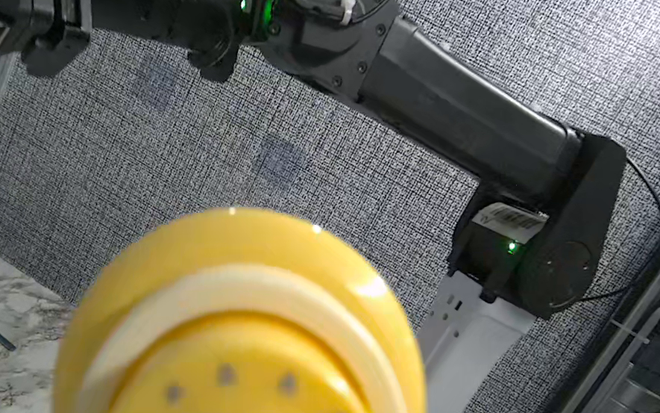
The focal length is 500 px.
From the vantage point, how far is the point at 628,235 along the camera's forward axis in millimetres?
744

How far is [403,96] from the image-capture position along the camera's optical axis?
0.342 metres

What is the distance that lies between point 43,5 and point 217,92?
55.8cm

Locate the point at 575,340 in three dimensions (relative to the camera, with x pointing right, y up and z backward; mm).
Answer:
(317, -173, -752)

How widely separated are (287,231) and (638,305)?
762 mm

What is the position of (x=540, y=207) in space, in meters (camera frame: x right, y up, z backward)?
(0.148, -0.003, -0.416)

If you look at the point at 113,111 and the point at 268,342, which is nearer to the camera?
the point at 268,342

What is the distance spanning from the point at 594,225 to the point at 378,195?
36.3 cm

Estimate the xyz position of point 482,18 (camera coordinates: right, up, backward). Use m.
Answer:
(0.186, 0.226, -0.731)

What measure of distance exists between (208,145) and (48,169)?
27.6 centimetres

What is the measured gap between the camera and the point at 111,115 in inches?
29.44

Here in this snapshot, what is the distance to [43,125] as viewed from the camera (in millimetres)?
746

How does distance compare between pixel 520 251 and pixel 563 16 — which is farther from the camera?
pixel 563 16

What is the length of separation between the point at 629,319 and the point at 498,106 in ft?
1.569

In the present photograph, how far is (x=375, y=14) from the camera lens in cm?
31.2

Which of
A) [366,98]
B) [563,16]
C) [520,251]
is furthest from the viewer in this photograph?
[563,16]

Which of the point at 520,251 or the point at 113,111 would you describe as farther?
the point at 113,111

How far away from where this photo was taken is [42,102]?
0.744m

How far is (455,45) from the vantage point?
73.5 cm

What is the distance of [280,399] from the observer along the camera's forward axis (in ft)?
0.184

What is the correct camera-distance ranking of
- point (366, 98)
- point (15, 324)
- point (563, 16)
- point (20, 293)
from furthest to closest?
point (563, 16) → point (20, 293) → point (15, 324) → point (366, 98)

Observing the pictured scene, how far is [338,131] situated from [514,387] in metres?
0.416

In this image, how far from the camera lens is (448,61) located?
0.348m
